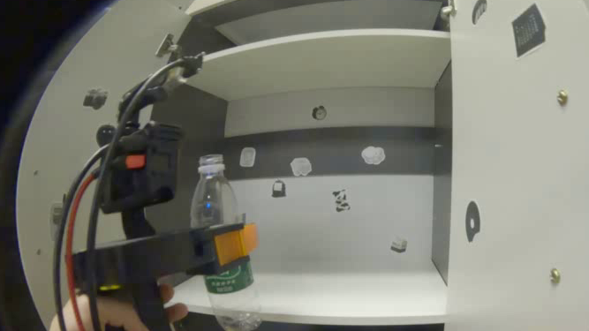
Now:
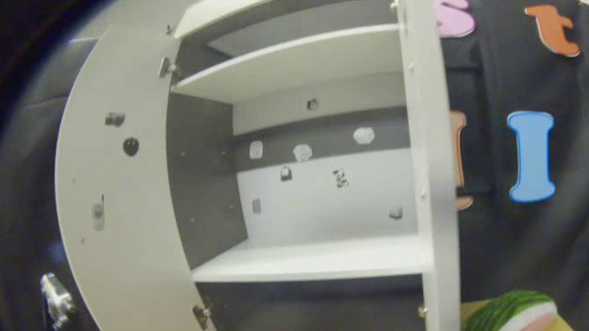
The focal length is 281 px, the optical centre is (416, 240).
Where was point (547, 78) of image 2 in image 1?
hidden
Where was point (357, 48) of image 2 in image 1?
[385, 55]
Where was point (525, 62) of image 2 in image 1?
hidden
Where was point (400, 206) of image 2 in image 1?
[404, 239]
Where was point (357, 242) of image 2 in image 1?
[357, 278]
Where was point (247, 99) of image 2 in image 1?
[246, 96]
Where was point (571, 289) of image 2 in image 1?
hidden
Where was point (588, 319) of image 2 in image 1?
out of view
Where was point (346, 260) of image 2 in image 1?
[351, 305]
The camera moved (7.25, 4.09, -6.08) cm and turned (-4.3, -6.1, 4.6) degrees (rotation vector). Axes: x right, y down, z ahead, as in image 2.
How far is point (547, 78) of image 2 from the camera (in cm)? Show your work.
In image 1: hidden, so can't triangulate
Depth by eye ~ 59.7 cm
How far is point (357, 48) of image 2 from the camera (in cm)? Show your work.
In image 1: (385, 55)
Lens distortion: too large to triangulate
Depth by eye ~ 41.7 cm
